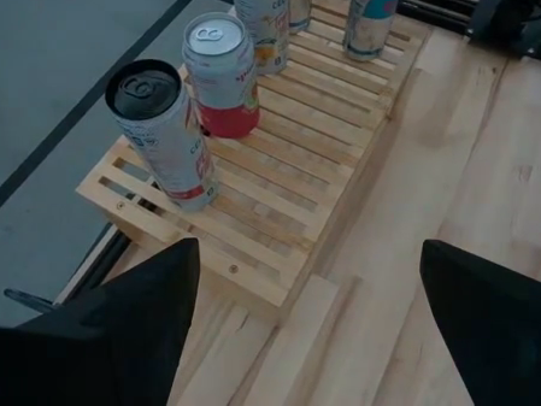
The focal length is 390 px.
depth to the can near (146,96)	273 millimetres
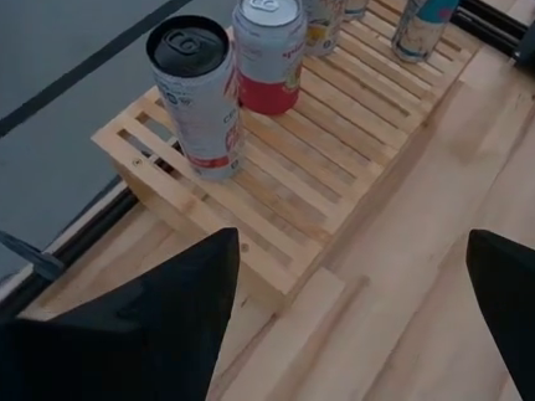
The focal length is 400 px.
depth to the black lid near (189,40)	272 millimetres
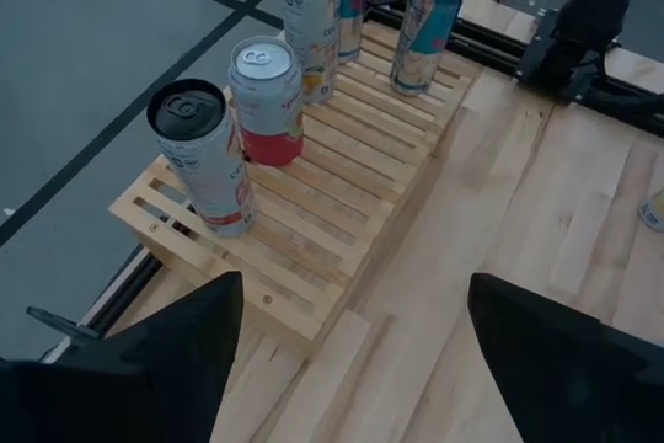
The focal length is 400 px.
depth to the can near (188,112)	273 millimetres
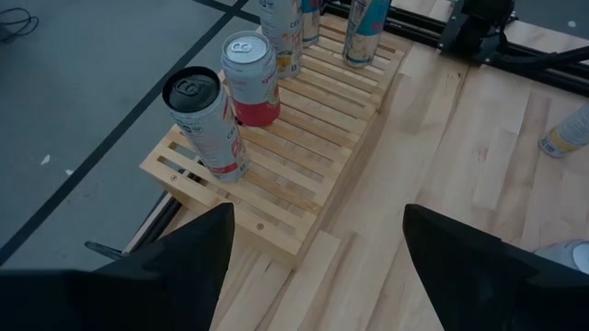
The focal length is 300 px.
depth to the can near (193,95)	275 millimetres
